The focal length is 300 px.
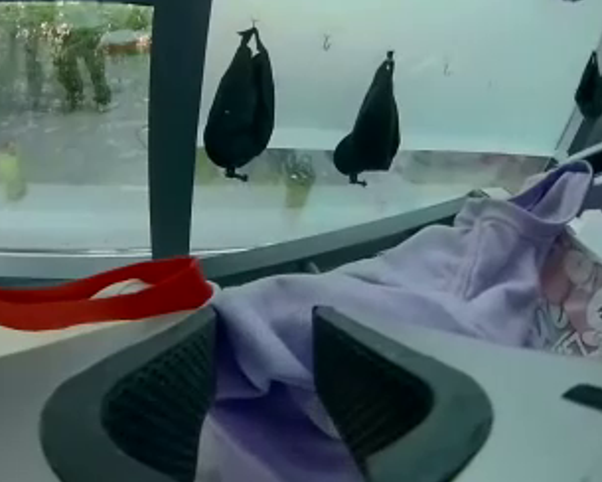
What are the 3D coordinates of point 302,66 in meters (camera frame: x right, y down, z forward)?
(0.010, -0.324, 0.493)

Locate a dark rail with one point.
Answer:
(376, 241)

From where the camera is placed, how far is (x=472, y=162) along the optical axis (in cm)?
95.4

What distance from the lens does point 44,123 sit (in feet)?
1.26

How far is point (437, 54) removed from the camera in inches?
22.88

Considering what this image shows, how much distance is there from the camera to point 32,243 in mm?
549

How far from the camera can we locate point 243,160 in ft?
1.84

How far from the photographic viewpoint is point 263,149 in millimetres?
559

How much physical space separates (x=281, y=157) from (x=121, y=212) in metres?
0.38

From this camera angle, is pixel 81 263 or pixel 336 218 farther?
pixel 336 218

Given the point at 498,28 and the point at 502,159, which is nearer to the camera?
the point at 498,28

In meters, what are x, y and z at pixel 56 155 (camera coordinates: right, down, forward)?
(-0.464, -0.142, 0.437)

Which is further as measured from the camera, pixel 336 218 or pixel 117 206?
pixel 336 218

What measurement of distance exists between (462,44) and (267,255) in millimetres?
739

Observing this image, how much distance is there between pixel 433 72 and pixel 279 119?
1.313 feet

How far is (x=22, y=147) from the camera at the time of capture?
0.40m

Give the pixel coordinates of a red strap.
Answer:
[50,297]

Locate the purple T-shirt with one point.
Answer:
(502, 261)

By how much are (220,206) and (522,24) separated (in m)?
0.97

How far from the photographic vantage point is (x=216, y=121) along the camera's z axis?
46.3cm
